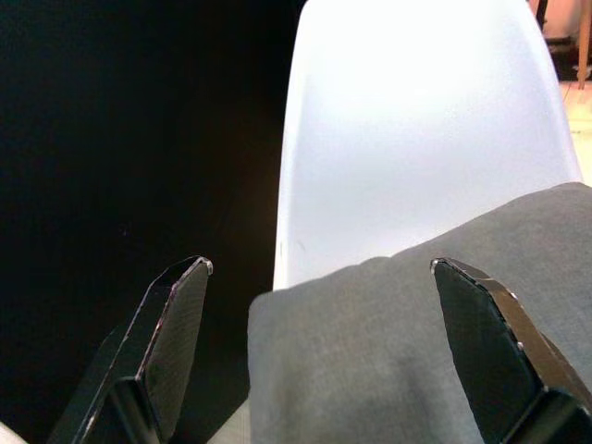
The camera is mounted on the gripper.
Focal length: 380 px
Of point [483, 83] and point [159, 348], which has the smaller depth?
Answer: point [159, 348]
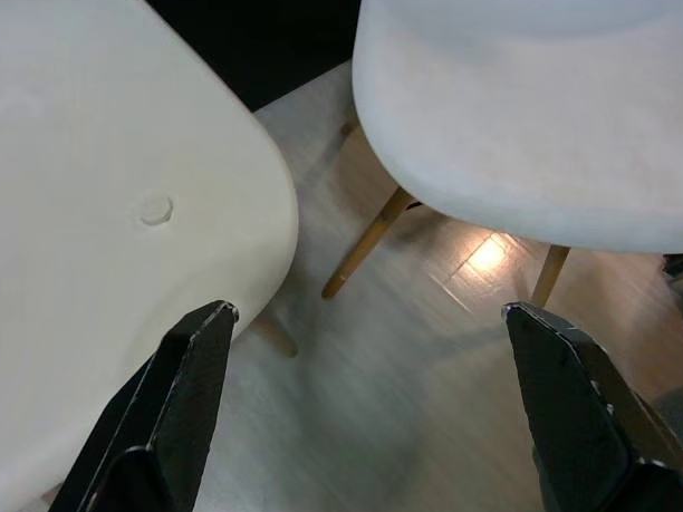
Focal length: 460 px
Of point [501, 202] and point [650, 312], which has the smaller depth?
Answer: point [501, 202]
